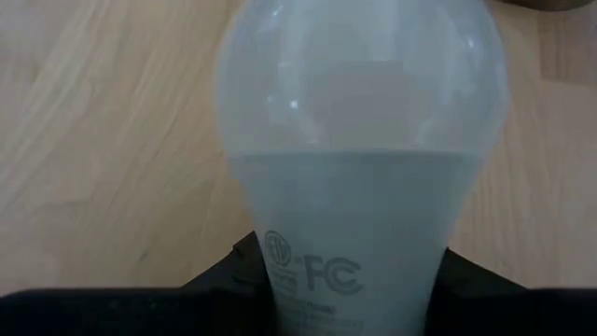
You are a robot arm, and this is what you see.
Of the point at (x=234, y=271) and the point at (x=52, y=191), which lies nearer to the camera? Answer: It looks like the point at (x=234, y=271) is nearer.
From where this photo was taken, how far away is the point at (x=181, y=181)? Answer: Roughly 11.0 cm.
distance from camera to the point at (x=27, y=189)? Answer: Estimated at 10.7 cm.
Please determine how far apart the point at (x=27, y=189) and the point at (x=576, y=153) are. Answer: Just about 20.6 cm.
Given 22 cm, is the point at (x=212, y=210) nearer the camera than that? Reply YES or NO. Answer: YES
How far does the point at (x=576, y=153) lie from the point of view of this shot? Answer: About 11.7 cm.
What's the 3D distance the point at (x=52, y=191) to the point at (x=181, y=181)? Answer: About 4.5 cm.
